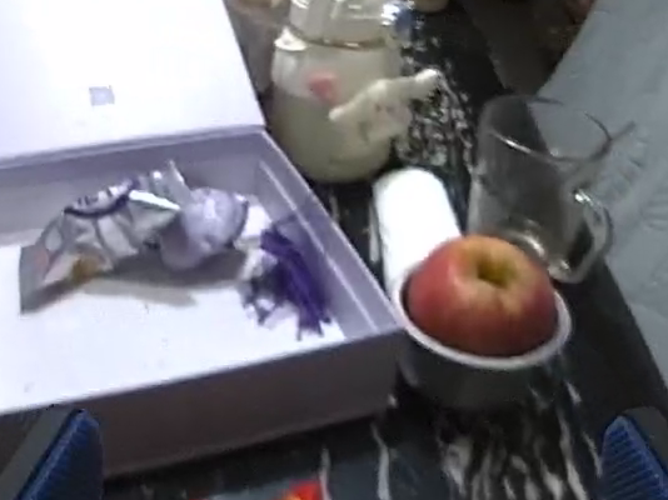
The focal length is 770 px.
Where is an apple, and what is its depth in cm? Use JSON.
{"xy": [483, 299], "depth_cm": 37.8}
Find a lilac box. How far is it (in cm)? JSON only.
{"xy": [94, 63], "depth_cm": 53.7}
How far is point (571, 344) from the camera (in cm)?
47.5
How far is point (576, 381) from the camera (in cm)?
44.5
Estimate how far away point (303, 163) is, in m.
0.586
